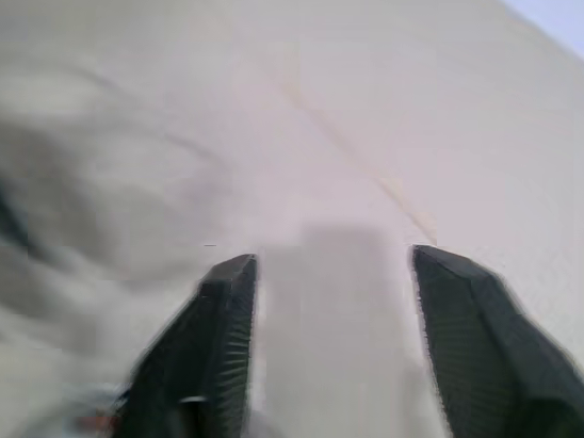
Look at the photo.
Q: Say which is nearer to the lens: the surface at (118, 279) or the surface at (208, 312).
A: Looking at the surface at (118, 279) and the surface at (208, 312), the camera sits closer to the surface at (208, 312).
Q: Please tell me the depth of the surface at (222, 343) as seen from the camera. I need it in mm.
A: The distance between the lens and the surface at (222, 343) is 67 mm.
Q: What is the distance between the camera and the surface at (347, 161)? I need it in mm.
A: Along the camera's viewing axis, the surface at (347, 161) is 295 mm out.
